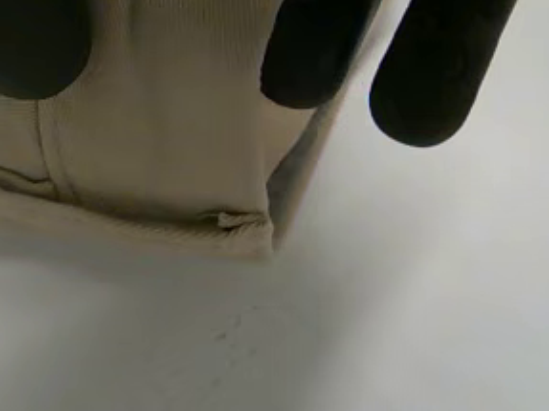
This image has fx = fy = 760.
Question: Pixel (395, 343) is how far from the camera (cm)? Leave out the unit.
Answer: 20.8

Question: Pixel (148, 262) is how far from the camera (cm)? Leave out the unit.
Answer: 19.0

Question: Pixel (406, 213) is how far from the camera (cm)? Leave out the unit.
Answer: 24.5

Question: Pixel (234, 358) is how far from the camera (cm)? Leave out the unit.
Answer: 18.3

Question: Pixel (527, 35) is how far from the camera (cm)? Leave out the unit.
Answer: 37.2

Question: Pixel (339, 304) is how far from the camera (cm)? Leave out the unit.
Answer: 20.8

